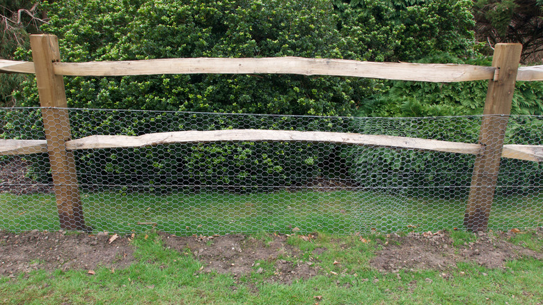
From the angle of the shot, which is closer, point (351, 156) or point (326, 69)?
point (326, 69)

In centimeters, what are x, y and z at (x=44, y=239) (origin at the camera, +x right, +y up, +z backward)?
(-235, -90, -369)

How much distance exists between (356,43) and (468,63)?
168 cm

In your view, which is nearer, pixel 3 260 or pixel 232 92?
pixel 3 260

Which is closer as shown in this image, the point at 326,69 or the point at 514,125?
the point at 326,69

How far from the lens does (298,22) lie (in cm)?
455

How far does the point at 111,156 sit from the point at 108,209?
0.65 meters

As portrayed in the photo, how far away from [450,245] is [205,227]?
103 inches

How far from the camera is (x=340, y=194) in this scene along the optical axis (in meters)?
4.67

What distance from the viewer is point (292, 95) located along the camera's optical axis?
14.9 ft

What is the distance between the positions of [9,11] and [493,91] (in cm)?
850

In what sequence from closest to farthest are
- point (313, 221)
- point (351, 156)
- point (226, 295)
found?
point (226, 295) → point (313, 221) → point (351, 156)

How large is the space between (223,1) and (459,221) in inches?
152

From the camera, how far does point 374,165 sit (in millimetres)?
4695

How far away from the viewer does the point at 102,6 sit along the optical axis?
16.7 feet

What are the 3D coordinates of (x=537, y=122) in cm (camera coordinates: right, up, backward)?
(337, 38, -452)

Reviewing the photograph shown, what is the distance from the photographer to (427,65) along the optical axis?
11.5ft

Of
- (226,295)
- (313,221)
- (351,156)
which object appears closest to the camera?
(226,295)

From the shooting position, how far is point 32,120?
4844 mm

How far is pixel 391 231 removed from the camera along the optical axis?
13.0ft

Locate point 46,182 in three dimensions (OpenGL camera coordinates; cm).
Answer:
(-320, -42, -506)

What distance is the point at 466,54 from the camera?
20.6 ft

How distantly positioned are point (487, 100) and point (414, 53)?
282 centimetres
